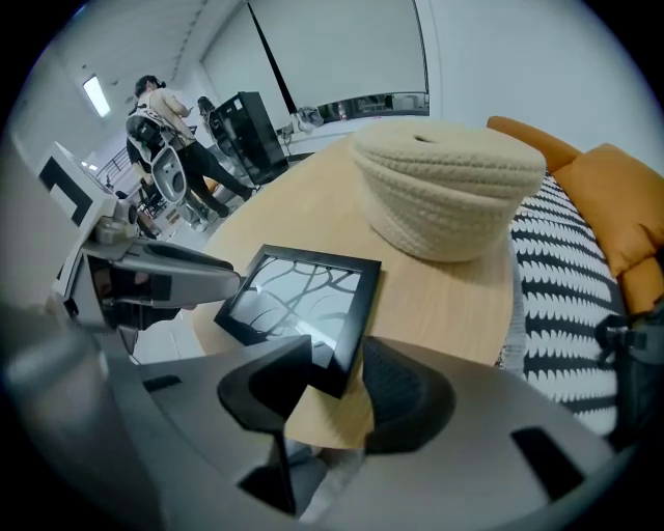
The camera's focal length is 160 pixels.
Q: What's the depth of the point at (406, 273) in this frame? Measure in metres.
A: Estimated at 0.137 metres.
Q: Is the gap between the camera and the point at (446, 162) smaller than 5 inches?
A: Yep
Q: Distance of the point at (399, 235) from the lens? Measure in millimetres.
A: Somewhere near 137 millimetres.
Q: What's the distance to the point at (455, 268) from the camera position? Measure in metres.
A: 0.126 metres from the camera.
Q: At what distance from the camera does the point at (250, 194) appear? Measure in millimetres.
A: Its depth is about 1586 millimetres.
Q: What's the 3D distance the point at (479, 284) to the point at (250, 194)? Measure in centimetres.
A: ~200.9 centimetres
